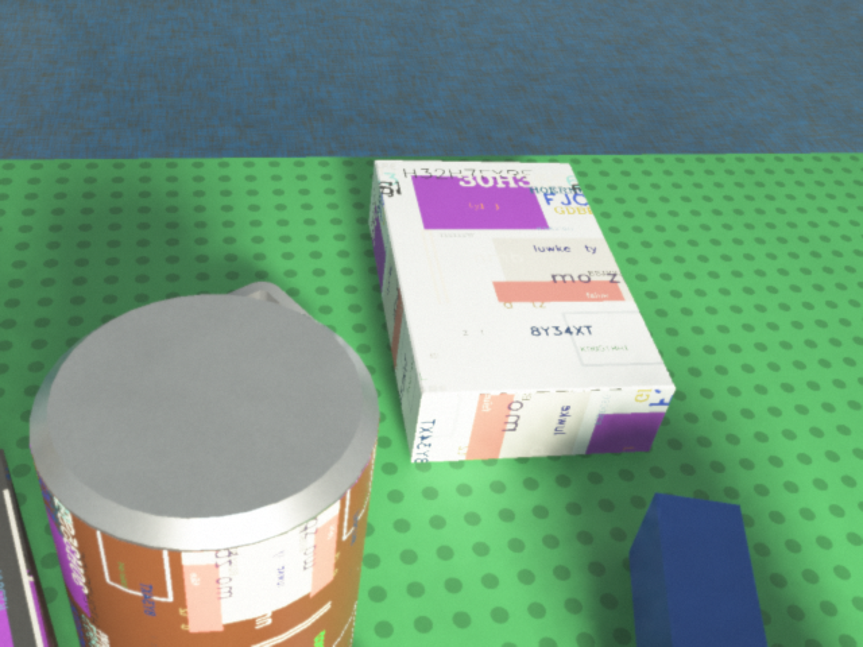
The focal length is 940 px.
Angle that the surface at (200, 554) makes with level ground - 87°
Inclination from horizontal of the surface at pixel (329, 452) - 0°
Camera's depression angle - 41°
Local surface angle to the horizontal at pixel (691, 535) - 0°
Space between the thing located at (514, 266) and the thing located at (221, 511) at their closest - 2 in
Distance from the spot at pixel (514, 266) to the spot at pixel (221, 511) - 8 in
